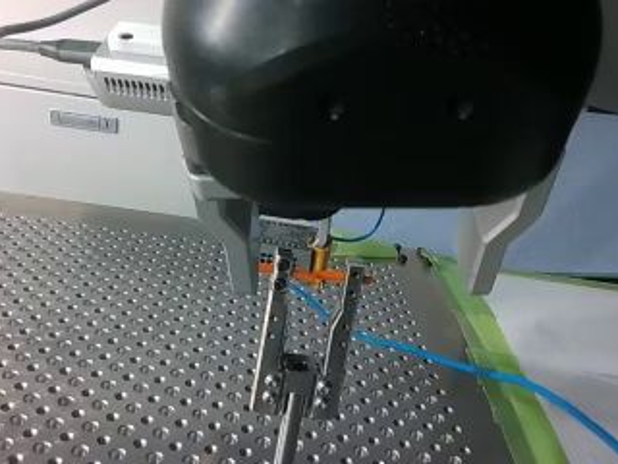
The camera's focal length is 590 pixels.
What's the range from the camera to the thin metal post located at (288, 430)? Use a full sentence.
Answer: In camera coordinates, the thin metal post located at (288, 430) has a depth of 22.1 cm.
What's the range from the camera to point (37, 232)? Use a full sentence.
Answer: In camera coordinates, point (37, 232) has a depth of 56.9 cm.
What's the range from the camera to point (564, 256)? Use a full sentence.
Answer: In camera coordinates, point (564, 256) has a depth of 75.1 cm.
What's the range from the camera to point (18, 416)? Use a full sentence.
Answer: In camera coordinates, point (18, 416) has a depth of 33.9 cm.
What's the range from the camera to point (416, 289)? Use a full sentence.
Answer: In camera coordinates, point (416, 289) has a depth of 59.1 cm.
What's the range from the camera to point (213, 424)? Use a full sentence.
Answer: In camera coordinates, point (213, 424) has a depth of 35.9 cm.
